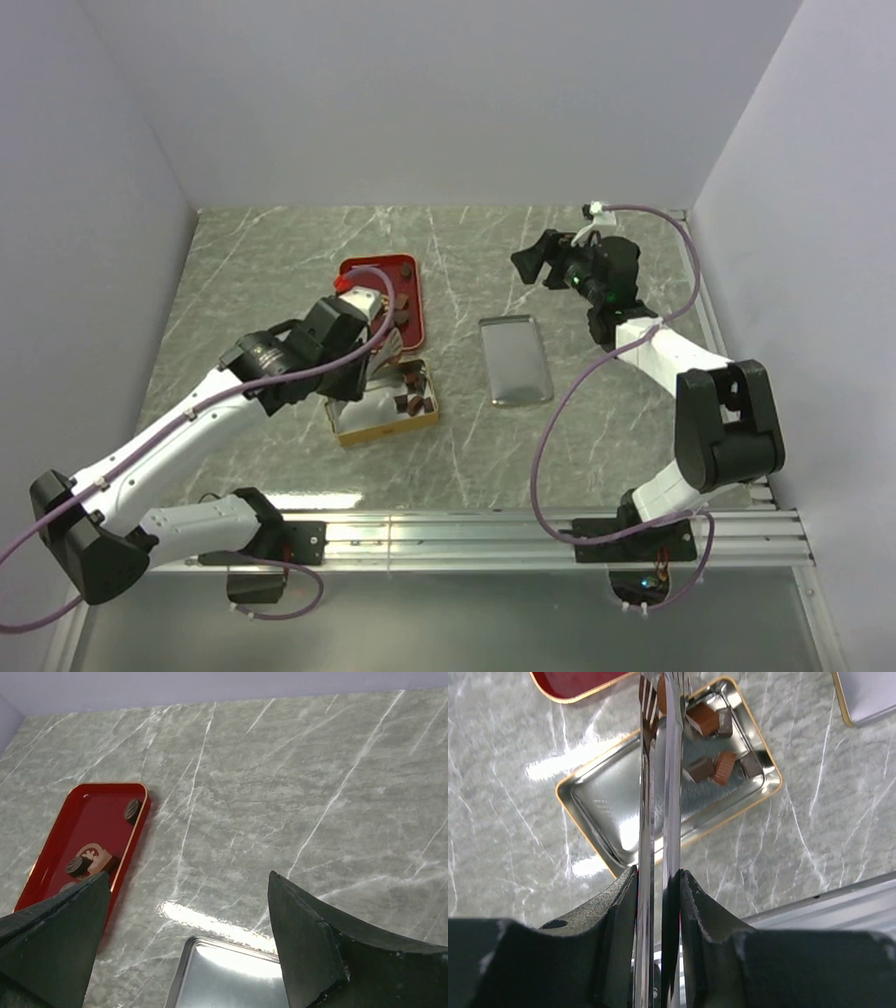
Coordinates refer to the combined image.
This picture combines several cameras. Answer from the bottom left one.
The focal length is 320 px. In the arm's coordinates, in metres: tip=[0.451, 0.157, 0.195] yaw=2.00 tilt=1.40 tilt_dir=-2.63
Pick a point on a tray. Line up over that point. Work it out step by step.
Tray: at (101, 815)
Spot straight below the gripper: (278, 946)
Offset right in the picture ≈ -0.244 m
Offset up in the picture ≈ 0.211 m
Picture right, in the arm's axes = (cos(yaw), sin(yaw)) = (cos(2.00), sin(2.00)) = (-0.416, 0.909)
Picture up, in the arm's axes = (-sin(yaw), cos(yaw)) = (-0.909, -0.416)
Move = offset right × picture right + offset up × picture up = -0.244 × (-0.416, 0.909) + 0.211 × (-0.909, -0.416) = (-0.090, -0.310) m
New position = tip + move = (0.451, 0.157) + (-0.090, -0.310) = (0.361, -0.153) m
Distance to move = √((-0.090)² + (-0.310)²) = 0.323 m
Already lined up (within 0.02 m)? 0.323 ≥ 0.02, so no
